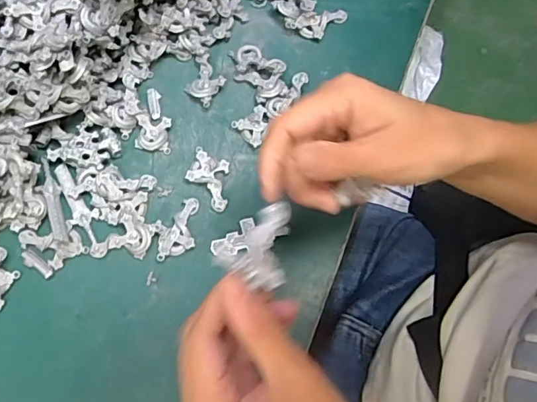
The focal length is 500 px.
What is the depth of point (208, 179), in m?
0.374
